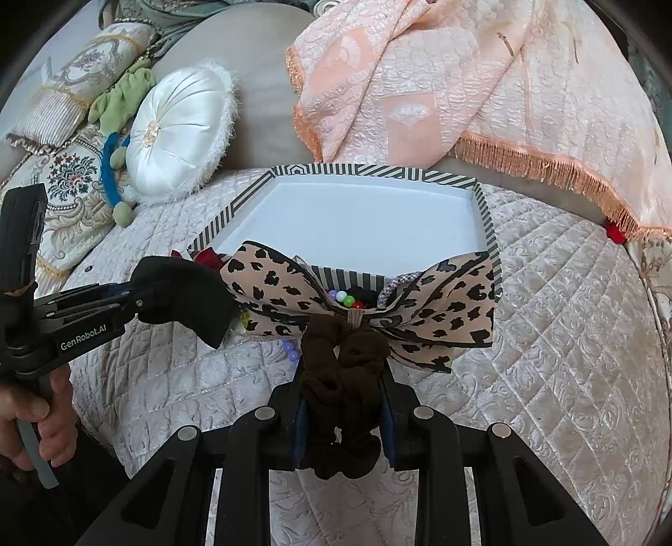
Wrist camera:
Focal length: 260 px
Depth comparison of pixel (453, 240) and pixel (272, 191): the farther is pixel (272, 191).
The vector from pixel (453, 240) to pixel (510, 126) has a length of 0.244 m.
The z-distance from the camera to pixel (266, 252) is 0.129 m.
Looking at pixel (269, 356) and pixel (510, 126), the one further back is pixel (510, 126).
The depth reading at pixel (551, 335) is 0.182 m.
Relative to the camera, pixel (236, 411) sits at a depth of 0.175 m.
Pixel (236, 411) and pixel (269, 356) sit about 0.054 m from each other.
